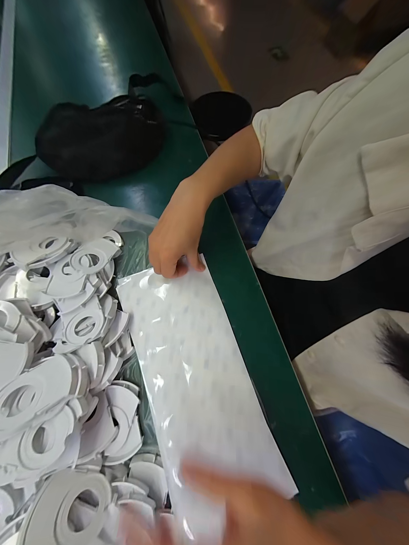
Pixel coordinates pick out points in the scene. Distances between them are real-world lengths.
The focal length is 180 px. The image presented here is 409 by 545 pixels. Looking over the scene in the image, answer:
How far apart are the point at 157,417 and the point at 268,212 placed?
119.6 cm

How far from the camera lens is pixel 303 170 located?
0.751ft

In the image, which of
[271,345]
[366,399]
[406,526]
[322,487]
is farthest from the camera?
[271,345]

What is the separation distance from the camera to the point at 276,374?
0.35 metres

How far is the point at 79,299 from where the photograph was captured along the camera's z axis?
0.27m

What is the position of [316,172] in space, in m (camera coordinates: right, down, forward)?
(0.137, -0.122, 0.217)

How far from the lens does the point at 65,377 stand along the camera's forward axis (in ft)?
0.70

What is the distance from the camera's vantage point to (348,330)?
0.836 ft

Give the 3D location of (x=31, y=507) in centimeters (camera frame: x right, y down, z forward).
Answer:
(-18.3, 25.0, 18.9)

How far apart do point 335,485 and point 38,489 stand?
0.35m

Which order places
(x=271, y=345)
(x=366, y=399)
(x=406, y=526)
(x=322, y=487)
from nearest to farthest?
(x=406, y=526)
(x=322, y=487)
(x=366, y=399)
(x=271, y=345)

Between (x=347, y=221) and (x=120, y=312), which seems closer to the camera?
(x=347, y=221)

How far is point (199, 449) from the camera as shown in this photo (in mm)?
233

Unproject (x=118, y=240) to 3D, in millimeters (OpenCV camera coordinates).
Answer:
(-163, -61, 338)

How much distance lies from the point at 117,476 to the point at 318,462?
266mm

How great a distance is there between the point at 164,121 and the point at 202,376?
0.52m

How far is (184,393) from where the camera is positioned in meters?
0.25

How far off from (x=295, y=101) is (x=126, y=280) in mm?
381

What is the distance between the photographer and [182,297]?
296 millimetres

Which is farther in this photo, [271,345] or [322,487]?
[271,345]

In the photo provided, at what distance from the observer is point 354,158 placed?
18.6 centimetres

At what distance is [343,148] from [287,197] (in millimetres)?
90
